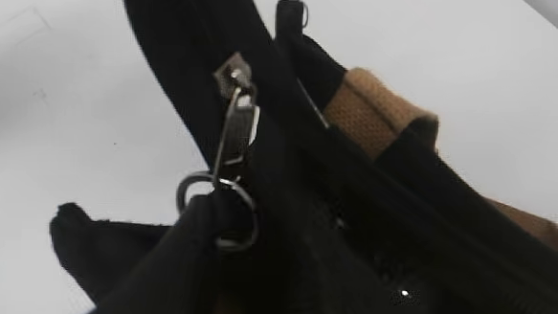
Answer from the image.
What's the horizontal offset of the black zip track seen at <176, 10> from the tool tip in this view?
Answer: 1.4 cm left
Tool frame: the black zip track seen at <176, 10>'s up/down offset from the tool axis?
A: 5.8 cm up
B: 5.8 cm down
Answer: A
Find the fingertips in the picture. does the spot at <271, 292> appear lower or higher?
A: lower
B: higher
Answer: A
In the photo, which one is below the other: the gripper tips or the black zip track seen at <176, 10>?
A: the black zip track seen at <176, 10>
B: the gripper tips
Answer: B
